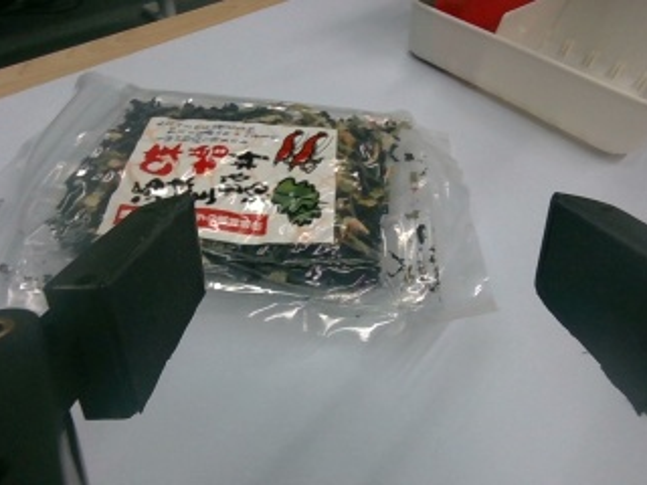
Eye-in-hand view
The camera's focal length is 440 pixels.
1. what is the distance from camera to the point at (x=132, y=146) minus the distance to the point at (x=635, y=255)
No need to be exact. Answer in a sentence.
The camera's distance to the point at (x=132, y=146) is greater than its distance to the point at (x=635, y=255) by 20 cm.
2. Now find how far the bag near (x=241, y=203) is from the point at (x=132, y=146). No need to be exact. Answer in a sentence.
In the real scene, the point at (x=132, y=146) and the bag near (x=241, y=203) are separated by 9 cm, point to point.
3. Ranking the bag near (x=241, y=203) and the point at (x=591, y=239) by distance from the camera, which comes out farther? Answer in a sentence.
Between the bag near (x=241, y=203) and the point at (x=591, y=239), the object deeper in the scene is the bag near (x=241, y=203).
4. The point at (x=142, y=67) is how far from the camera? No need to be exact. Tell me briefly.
The scene depth at the point at (x=142, y=67) is 36 cm.
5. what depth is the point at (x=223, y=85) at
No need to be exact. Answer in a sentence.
The distance between the lens and the point at (x=223, y=85) is 35 cm.
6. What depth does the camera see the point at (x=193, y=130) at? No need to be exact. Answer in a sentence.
From the viewpoint of this photo, the point at (x=193, y=130) is 28 cm away.
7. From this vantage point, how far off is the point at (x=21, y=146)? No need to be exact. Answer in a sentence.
The camera is separated from the point at (x=21, y=146) by 29 cm.
